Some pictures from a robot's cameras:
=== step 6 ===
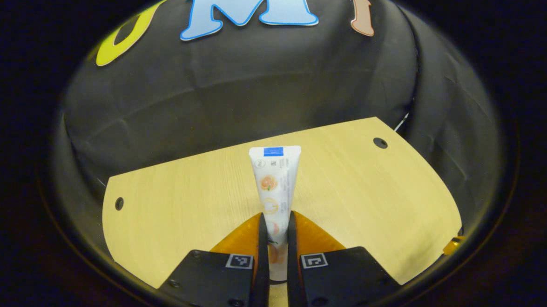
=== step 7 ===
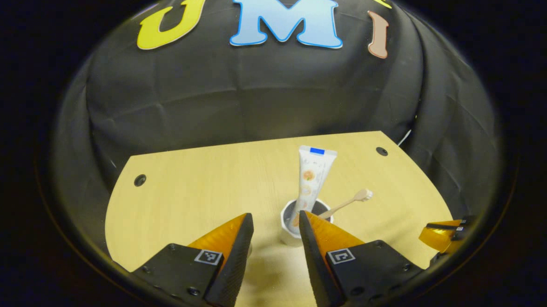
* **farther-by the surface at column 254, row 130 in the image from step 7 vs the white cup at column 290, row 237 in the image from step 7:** 34.8 centimeters.
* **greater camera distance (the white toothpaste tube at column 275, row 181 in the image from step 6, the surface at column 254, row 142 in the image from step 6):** The surface at column 254, row 142 in the image from step 6.
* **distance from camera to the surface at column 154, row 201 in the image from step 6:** 26.5 centimeters.
